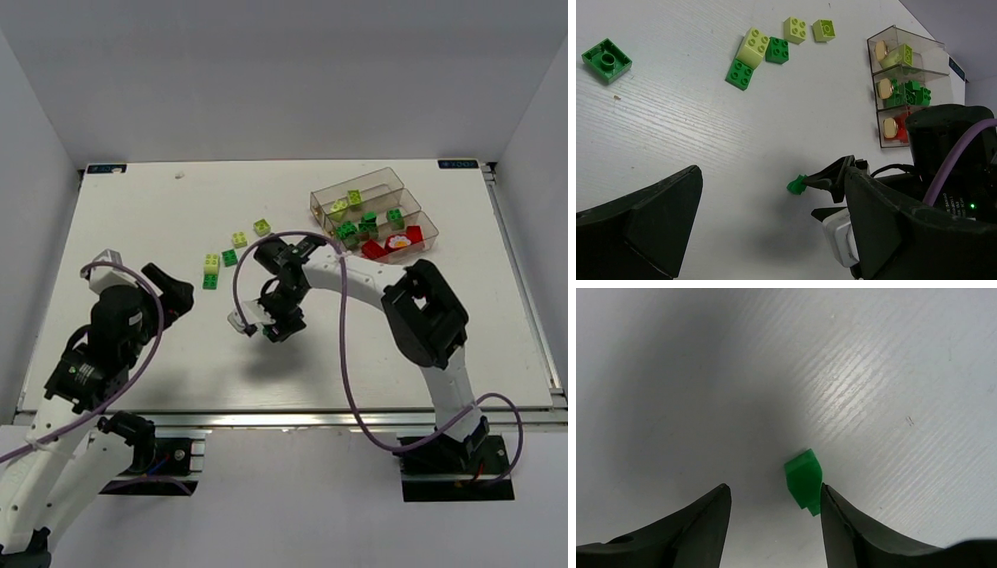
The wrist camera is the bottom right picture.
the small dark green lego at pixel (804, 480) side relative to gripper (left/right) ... right
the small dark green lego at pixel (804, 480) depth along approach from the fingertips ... 5 mm
